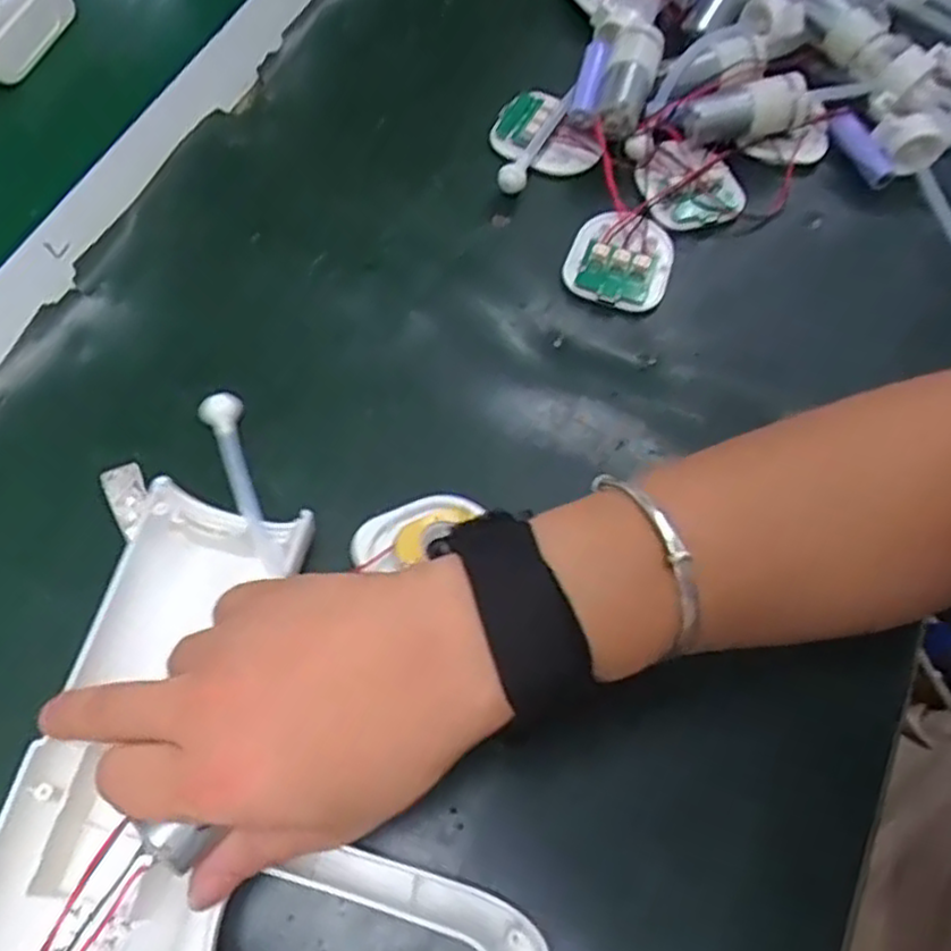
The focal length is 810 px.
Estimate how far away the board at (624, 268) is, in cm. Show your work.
Edges: (570, 246), (670, 276)
Physical size ≈ 5.1 cm
Size in pixels = √((670 − 570)² + (276 − 246)²) = 104 px
Depth = focal length × physical size ÷ size in pixels = 810 × 5.1 ÷ 104 = 39.7 cm
